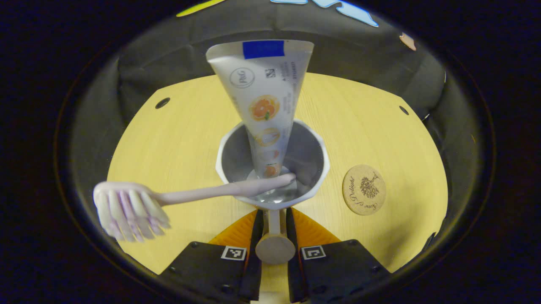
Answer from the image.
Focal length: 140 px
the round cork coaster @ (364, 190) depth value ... 0.189 m
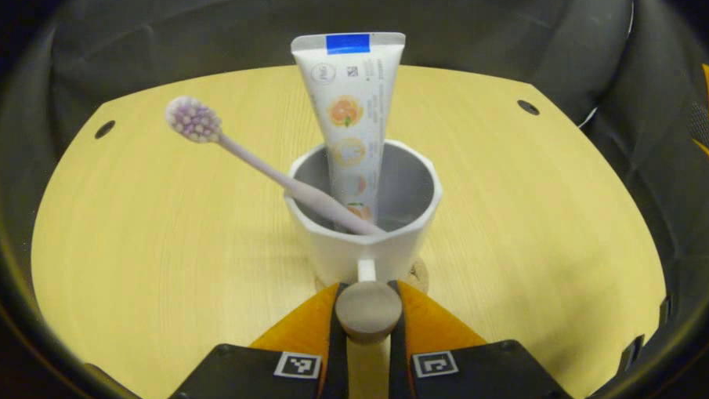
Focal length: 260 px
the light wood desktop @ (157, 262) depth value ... 0.191 m
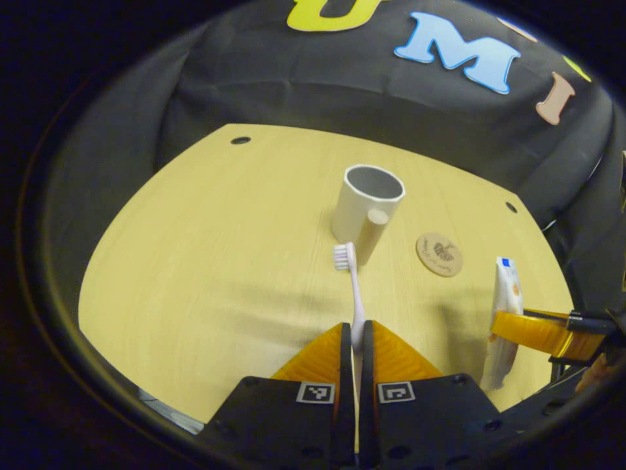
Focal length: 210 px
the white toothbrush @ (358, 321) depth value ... 0.128 m
